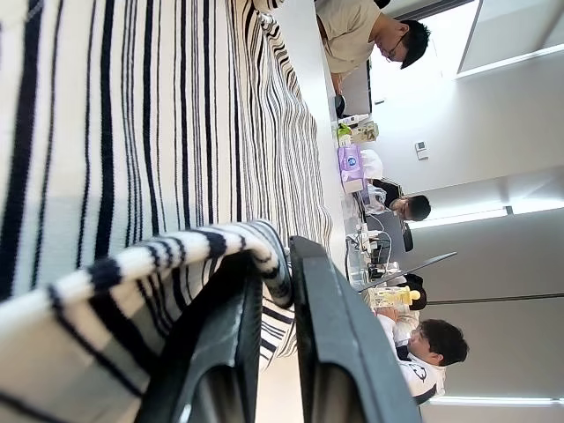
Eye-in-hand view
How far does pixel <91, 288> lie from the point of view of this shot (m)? approx. 0.060 m
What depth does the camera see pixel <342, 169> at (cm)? approx. 83.2 cm
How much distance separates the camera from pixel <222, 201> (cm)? approx. 15.1 cm
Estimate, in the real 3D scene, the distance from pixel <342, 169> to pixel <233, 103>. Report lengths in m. approx. 0.696 m
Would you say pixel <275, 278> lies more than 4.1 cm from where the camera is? yes
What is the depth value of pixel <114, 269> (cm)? approx. 6.4 cm
